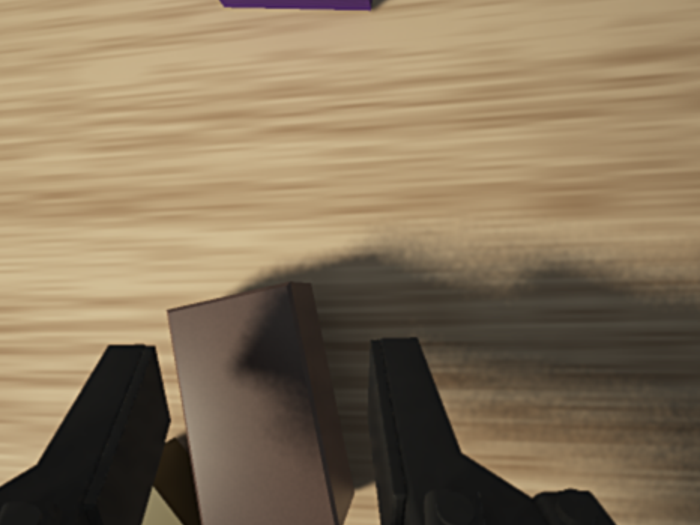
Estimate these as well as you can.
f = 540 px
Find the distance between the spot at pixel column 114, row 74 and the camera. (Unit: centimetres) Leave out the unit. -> 16.0
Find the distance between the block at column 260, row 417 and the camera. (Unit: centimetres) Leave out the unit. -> 12.3
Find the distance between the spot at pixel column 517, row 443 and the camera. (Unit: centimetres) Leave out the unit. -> 13.9
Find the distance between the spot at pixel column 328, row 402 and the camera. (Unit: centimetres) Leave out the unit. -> 13.5
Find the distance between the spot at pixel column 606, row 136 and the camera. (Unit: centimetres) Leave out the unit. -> 14.0
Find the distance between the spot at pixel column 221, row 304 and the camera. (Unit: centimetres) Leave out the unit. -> 12.5
